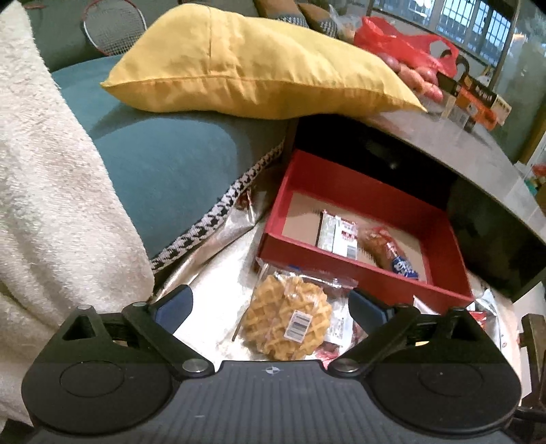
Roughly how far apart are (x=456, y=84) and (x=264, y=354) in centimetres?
78.3

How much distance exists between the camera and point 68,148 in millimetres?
119

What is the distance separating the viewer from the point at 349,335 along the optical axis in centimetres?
24.3

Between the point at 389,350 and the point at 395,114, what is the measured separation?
473mm

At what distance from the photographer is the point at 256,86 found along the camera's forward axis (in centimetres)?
23.4

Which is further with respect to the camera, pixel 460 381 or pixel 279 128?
pixel 279 128

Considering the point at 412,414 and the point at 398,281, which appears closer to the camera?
the point at 412,414

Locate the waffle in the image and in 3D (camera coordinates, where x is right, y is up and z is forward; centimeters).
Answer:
[290, 321], at (1.7, -8.2, 22.1)

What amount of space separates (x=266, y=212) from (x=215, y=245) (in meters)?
0.10

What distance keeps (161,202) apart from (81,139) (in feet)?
0.29

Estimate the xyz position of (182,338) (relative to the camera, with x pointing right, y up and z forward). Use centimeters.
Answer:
(-8.7, -10.6, 22.4)

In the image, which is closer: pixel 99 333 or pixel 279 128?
pixel 99 333

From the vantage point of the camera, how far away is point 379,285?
25.6cm

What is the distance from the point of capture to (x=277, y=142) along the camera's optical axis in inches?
15.13

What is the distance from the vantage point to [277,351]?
0.21 meters

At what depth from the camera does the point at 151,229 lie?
19.3cm

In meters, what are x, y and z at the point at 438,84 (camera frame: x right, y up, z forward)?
(0.483, 0.424, 0.526)

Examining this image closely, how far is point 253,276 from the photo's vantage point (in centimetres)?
29.0
